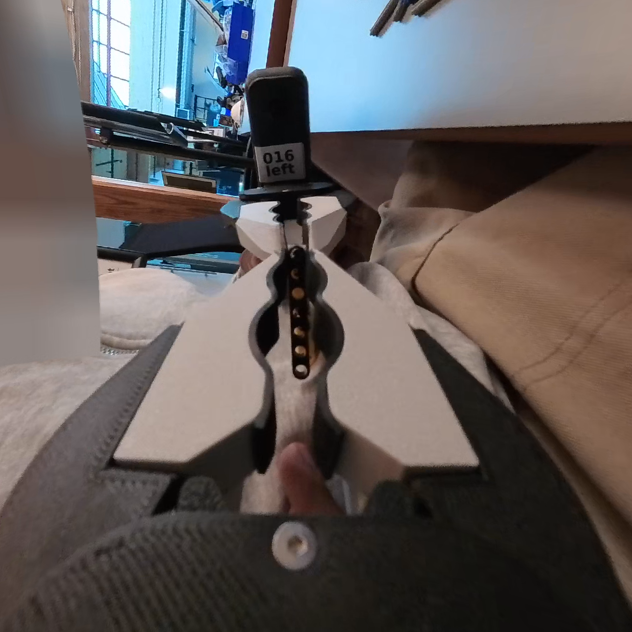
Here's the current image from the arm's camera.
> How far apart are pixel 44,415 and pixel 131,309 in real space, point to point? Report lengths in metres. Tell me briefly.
That's roughly 0.113 m.
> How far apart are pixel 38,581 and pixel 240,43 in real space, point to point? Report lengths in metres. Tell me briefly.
That's roughly 2.177 m.
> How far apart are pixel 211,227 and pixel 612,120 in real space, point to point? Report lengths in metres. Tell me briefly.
That's roughly 1.303 m.
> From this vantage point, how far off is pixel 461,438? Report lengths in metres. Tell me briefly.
Around 0.072 m.
